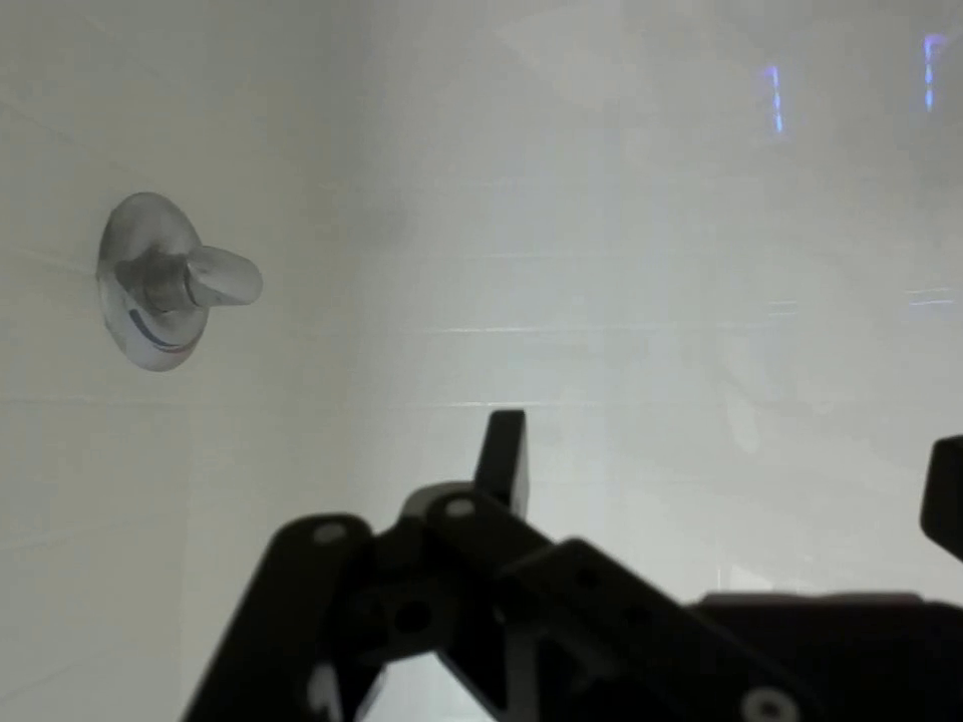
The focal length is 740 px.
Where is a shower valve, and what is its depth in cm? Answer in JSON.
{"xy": [151, 281], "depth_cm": 70.8}
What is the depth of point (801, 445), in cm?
101.0
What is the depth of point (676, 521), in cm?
103.2
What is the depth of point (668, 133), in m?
1.026
